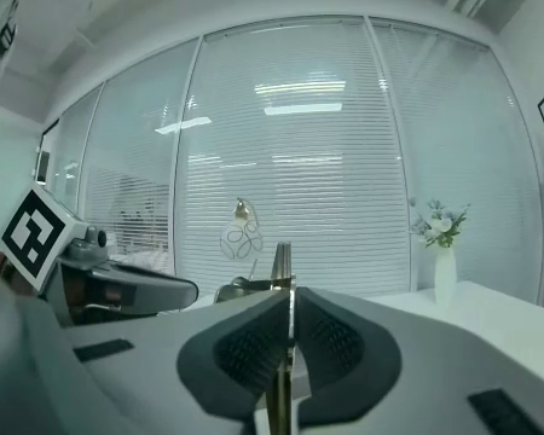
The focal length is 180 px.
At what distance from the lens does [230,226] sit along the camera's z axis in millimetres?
526

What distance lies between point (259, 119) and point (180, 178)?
0.488 meters

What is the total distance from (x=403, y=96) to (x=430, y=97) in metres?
0.170

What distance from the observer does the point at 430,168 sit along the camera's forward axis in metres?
0.604

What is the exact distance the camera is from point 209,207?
32.97 inches

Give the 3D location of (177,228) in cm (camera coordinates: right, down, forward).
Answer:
(-47.0, 6.3, 87.3)

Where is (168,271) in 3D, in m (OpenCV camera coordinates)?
(-0.534, 0.283, 0.891)

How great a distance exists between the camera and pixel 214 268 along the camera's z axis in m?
0.833

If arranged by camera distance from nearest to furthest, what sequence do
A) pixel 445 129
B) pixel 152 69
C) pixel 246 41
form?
pixel 445 129
pixel 246 41
pixel 152 69

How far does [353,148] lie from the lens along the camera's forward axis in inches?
27.00

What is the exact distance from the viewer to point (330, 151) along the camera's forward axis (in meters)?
0.710

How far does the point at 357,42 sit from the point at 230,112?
32.11 inches

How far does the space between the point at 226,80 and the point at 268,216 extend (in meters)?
0.780

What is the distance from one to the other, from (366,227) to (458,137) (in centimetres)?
67.6

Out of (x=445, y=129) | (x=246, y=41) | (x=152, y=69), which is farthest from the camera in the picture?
(x=152, y=69)

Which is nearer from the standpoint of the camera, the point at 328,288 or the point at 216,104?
the point at 328,288

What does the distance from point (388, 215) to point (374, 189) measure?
0.125 meters

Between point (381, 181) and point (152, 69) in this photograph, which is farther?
point (152, 69)

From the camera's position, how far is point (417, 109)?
610mm

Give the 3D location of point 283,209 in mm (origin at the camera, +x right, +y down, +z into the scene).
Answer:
(47, -32, 757)

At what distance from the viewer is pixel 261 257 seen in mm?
780

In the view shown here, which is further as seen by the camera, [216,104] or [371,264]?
[216,104]

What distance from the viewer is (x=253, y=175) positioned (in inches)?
31.02
